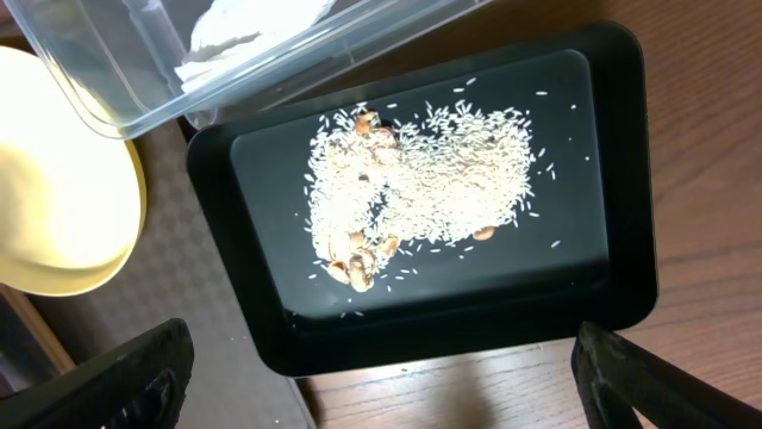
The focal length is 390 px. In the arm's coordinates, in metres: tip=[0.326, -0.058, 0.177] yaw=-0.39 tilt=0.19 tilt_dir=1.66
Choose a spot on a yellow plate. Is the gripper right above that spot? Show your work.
Yellow plate: at (73, 182)
Spot straight below the gripper: (402, 195)
Gap right in the image ≈ -0.257 m
Gap up in the image ≈ 0.002 m
Image right, in the arm's axes = (cos(yaw), sin(yaw)) = (cos(-0.39), sin(-0.39)) = (0.925, -0.380)
Image up, in the arm's axes = (-sin(yaw), cos(yaw)) = (0.380, 0.925)
Move = gap right * image right + gap up * image up = -0.257 * (0.925, -0.380) + 0.002 * (0.380, 0.925) = (-0.237, 0.100) m
Target = tip + move = (0.326, -0.058) + (-0.237, 0.100) = (0.089, 0.042) m
Length of the move = sqrt((-0.237)^2 + 0.100^2) = 0.257 m
Lined up (within 0.02 m)? 0.257 >= 0.02, so no
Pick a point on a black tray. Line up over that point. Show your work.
Black tray: at (450, 311)
Spot straight below the gripper: (402, 195)
Gap right in the image ≈ 0.039 m
Gap up in the image ≈ -0.092 m
Image right, in the arm's axes = (cos(yaw), sin(yaw)) = (cos(-0.39), sin(-0.39)) = (0.925, -0.380)
Image up, in the arm's axes = (-sin(yaw), cos(yaw)) = (0.380, 0.925)
Move = gap right * image right + gap up * image up = 0.039 * (0.925, -0.380) + (-0.092) * (0.380, 0.925) = (0.001, -0.100) m
Target = tip + move = (0.326, -0.058) + (0.001, -0.100) = (0.327, -0.158) m
Length of the move = sqrt(0.001^2 + (-0.100)^2) = 0.100 m
Lined up before moving (within 0.02 m)? 0.100 >= 0.02, so no
